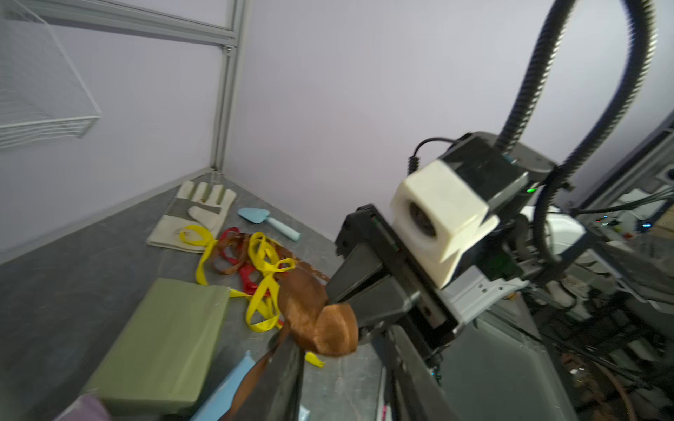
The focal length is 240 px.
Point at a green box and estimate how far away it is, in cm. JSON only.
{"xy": [148, 378], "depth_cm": 32.8}
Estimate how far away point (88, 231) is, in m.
0.503
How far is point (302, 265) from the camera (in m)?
0.669
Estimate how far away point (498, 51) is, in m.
0.511
